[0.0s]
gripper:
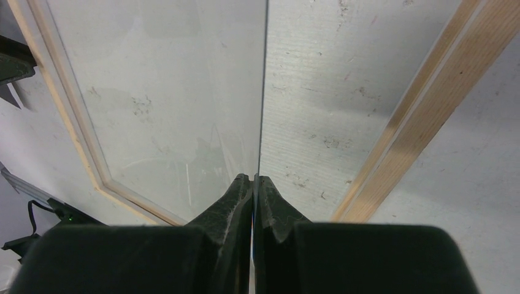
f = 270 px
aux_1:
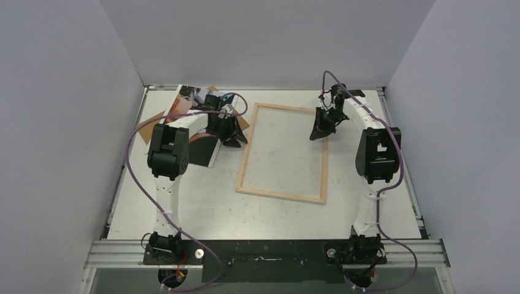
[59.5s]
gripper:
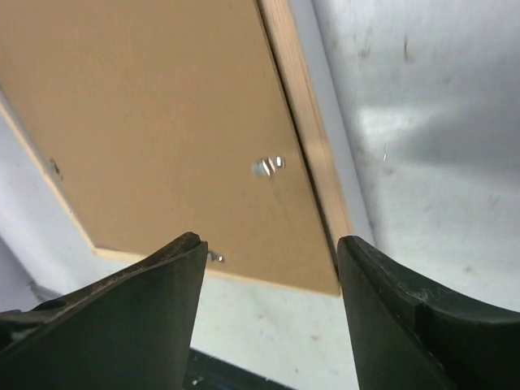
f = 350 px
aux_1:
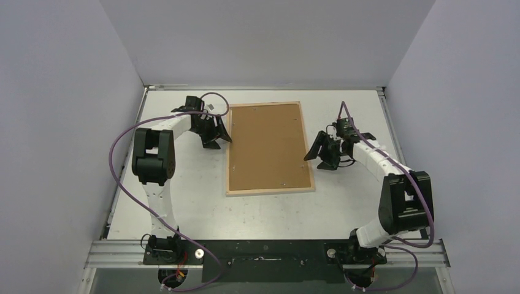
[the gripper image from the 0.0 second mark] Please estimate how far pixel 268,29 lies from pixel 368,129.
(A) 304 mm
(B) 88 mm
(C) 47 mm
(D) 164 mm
(B)
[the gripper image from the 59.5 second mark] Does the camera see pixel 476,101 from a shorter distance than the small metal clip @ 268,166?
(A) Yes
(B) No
(A)
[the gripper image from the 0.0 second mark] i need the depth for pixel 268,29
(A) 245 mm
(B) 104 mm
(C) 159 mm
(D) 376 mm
(C)
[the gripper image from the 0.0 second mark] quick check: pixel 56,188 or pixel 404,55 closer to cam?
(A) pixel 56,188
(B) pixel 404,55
(B)
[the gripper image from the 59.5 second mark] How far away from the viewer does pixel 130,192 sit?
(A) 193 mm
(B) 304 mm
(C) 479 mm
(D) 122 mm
(B)
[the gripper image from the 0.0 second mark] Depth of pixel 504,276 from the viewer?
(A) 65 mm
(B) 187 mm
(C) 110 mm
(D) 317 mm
(B)
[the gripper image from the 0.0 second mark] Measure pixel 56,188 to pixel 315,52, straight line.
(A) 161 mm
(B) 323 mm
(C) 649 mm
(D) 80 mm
(C)
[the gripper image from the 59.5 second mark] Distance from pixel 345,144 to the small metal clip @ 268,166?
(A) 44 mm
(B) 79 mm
(A)
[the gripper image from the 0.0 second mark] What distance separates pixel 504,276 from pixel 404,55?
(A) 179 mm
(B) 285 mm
(A)
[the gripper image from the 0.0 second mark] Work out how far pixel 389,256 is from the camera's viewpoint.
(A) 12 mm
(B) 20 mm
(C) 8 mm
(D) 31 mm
(D)
